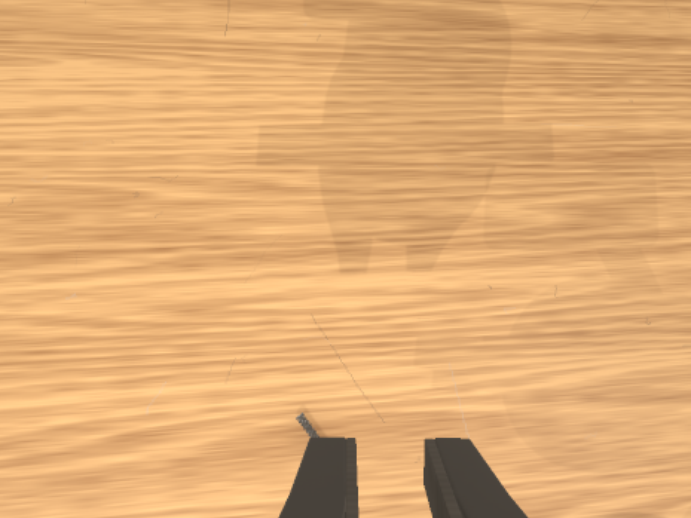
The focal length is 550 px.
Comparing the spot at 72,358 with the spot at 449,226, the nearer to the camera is the spot at 72,358.
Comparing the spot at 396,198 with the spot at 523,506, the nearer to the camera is the spot at 523,506.
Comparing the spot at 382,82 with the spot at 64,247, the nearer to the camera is the spot at 64,247.
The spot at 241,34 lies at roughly 10.5 inches from the camera.
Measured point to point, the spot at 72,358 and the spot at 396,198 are 5.8 inches apart.
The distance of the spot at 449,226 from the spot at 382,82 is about 3.2 inches.
